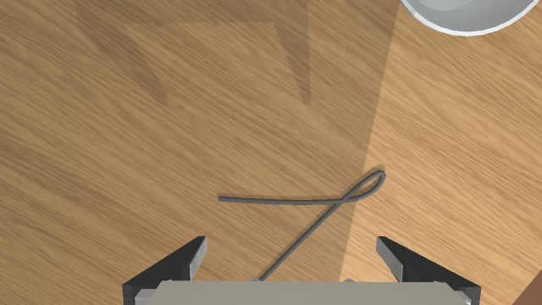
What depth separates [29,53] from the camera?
22.6 centimetres

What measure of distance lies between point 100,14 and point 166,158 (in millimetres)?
131

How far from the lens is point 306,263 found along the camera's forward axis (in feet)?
0.811

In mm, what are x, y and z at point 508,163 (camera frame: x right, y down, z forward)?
(210, 9, 234)

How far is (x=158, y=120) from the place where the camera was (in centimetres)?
23.2

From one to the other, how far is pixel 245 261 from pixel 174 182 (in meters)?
0.098

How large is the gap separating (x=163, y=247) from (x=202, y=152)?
9.7 centimetres

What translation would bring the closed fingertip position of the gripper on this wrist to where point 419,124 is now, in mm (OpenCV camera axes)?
(118, -76, 78)

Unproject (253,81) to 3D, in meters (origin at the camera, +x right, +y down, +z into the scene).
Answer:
(-0.015, -0.061, 0.227)

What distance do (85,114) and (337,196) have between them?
0.234m

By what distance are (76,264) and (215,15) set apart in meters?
0.260

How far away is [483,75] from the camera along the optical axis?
225mm

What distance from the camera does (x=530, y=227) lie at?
0.792 feet

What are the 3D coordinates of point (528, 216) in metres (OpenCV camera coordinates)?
(0.233, 0.058, 0.240)

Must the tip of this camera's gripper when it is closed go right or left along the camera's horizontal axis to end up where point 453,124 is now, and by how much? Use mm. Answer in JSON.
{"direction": "right", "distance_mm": 147}

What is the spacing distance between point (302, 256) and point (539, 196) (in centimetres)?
21.9

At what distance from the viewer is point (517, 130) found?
231mm

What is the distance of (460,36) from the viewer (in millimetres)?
222

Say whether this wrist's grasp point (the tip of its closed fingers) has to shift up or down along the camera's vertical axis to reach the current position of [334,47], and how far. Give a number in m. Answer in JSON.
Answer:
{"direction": "up", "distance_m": 0.141}

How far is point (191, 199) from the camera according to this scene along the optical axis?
0.789ft

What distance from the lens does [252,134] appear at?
233 millimetres

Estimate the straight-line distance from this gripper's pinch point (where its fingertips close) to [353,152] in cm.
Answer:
11.4
